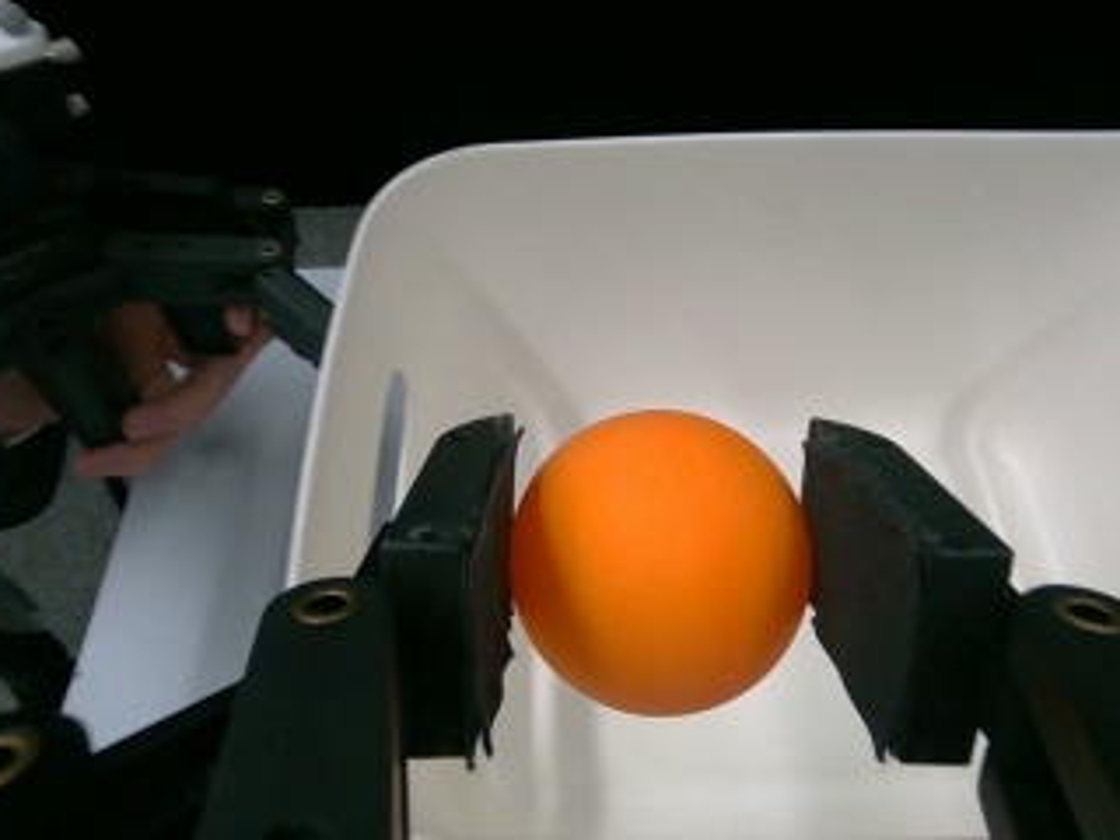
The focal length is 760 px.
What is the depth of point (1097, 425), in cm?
28.6
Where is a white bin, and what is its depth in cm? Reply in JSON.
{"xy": [974, 292], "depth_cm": 27.8}
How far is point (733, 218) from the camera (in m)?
0.245
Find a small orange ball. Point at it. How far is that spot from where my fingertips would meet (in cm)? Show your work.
Where the fingertips would meet: at (643, 464), depth ≈ 11.2 cm
Small orange ball: at (659, 526), depth ≈ 7.5 cm
Ahead = object depth − fingertip depth = 7.5 − 11.2 = -3.7 cm
Right of the fingertips ≈ -0.1 cm
Down from the fingertips ≈ 0.4 cm
Total distance = √(ahead² + right² + down²) = √((-3.7)² + (-0.1)² + 0.4²) = 3.7 cm
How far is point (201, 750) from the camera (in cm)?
6.2
